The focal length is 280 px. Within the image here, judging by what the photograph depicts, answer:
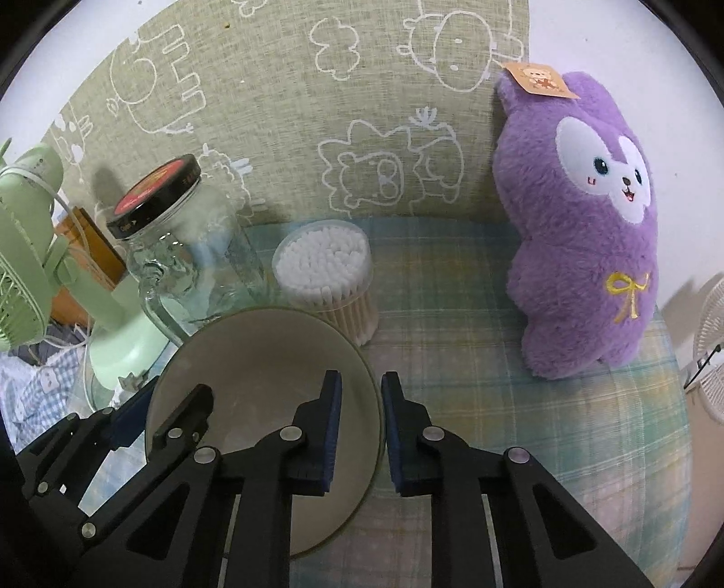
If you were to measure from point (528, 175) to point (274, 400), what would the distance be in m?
0.197

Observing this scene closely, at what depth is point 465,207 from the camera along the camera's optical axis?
24.0cm

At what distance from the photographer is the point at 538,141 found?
11.2 cm

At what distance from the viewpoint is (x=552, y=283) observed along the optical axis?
0.435ft

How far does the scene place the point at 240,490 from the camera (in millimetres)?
64

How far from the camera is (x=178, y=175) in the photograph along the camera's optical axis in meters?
0.116

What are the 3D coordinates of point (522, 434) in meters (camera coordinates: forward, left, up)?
(0.142, -0.103, -0.079)

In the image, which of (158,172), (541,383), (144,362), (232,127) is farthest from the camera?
(144,362)

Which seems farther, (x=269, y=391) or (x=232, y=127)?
(x=232, y=127)

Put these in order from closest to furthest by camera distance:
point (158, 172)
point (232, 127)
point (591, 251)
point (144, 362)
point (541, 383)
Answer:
1. point (591, 251)
2. point (158, 172)
3. point (541, 383)
4. point (232, 127)
5. point (144, 362)

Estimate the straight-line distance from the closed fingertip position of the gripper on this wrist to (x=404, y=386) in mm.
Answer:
56

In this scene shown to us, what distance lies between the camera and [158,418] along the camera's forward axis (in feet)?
0.375

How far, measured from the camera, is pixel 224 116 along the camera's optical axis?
177mm

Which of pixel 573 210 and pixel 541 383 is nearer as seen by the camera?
pixel 573 210

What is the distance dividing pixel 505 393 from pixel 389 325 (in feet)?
0.317

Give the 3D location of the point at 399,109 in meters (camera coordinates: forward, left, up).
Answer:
(0.172, -0.031, 0.154)

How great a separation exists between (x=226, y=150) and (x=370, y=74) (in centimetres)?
14.5

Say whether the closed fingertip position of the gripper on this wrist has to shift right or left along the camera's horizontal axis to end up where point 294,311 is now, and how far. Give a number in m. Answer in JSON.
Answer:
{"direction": "left", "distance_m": 0.034}

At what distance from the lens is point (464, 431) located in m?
0.152

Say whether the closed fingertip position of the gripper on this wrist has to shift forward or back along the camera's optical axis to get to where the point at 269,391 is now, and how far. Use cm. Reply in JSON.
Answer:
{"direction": "forward", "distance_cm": 2.3}

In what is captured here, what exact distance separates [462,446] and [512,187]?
0.148 m

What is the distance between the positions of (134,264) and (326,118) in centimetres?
17.7

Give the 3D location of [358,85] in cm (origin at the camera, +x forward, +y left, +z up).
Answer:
(15.8, 0.1, 16.7)

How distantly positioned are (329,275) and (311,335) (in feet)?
0.110

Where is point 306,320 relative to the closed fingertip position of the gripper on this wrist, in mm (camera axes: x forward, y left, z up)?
(6, 27, 31)

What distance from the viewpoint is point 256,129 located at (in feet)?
0.627

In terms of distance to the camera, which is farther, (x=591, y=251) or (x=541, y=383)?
(x=541, y=383)
